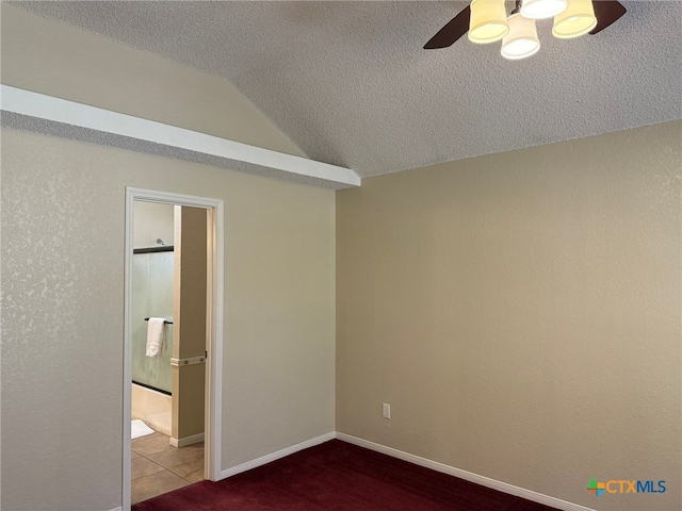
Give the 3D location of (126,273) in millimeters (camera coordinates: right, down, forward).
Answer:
(-1361, 111, 3051)

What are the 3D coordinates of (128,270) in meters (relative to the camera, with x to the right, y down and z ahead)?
(-1.35, 0.10, 3.07)

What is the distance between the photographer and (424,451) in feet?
12.5

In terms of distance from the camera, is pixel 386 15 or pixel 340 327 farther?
pixel 340 327

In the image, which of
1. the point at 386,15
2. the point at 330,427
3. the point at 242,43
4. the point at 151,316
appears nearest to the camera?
the point at 386,15

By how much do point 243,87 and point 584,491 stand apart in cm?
365

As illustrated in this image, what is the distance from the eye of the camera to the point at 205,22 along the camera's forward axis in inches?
111

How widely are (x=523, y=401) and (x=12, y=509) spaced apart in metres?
3.12

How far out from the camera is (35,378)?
2.68m

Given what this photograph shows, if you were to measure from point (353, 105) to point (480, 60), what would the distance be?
1008 millimetres

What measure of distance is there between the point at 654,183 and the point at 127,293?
328 centimetres

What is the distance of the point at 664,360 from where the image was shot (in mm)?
2773

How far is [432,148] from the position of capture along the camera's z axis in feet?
12.0

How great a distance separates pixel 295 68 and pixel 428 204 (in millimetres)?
1460

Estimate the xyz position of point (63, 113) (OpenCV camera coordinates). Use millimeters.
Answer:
(-1465, -751, 2539)

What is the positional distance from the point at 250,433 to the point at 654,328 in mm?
2870

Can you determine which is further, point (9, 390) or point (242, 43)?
point (242, 43)

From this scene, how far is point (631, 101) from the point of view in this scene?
108 inches

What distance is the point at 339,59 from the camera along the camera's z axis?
302 cm

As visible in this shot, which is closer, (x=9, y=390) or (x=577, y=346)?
(x=9, y=390)

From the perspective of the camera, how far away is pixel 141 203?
18.4 ft

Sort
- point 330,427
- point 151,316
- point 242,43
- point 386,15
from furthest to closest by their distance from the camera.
point 151,316 > point 330,427 > point 242,43 > point 386,15

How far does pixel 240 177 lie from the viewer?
372 centimetres
